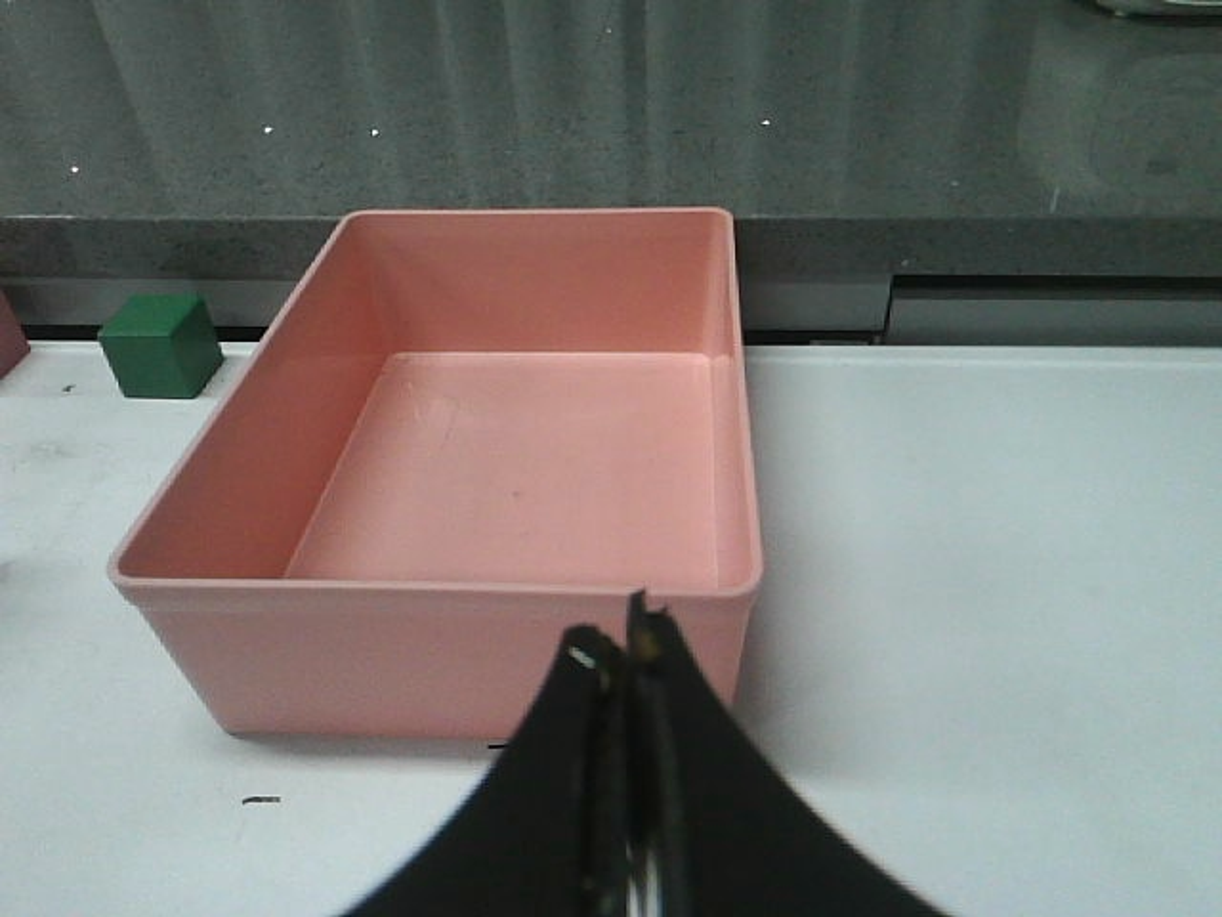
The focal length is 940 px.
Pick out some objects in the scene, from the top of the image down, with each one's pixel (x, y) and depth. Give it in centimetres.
green cube: [155, 344], 58.5 cm
pink plastic bin: [459, 442], 55.6 cm

